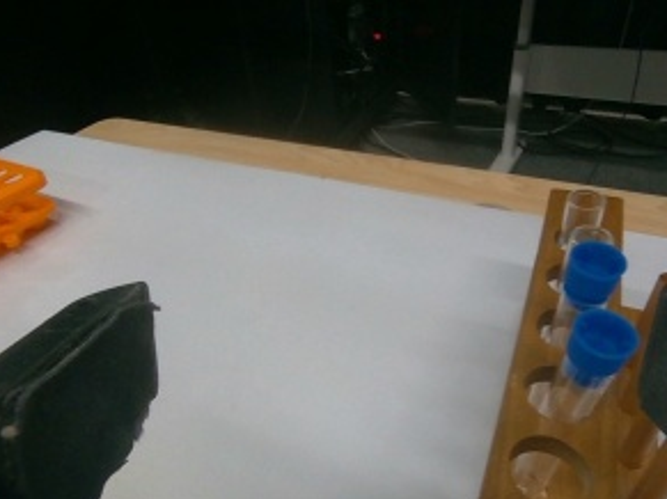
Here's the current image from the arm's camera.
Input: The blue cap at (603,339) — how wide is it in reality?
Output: 2.1 cm
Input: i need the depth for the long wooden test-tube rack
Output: 14.1 cm
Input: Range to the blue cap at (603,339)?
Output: 13.7 cm
